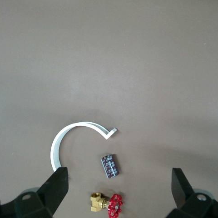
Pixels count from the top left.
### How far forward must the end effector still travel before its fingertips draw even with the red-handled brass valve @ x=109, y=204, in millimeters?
about 203 mm

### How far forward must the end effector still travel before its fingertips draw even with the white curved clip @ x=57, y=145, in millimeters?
about 262 mm

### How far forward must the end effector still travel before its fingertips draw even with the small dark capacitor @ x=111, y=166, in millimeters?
about 224 mm

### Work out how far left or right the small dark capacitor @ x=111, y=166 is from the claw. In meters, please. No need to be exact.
left 0.03 m

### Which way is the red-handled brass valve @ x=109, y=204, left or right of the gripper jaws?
left

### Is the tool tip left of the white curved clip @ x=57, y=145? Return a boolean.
false

